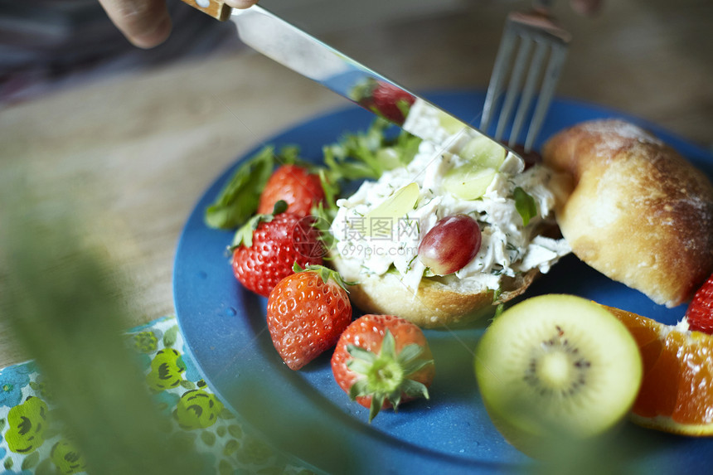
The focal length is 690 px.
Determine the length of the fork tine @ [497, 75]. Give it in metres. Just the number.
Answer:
0.047
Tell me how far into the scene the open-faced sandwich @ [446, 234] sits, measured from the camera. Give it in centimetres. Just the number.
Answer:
23.2
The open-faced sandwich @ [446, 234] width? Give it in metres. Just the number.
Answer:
0.082
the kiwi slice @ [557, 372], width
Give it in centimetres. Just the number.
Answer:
4.9
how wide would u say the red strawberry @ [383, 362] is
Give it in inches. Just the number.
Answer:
1.3
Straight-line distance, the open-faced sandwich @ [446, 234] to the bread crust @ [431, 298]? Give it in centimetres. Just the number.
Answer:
2.5
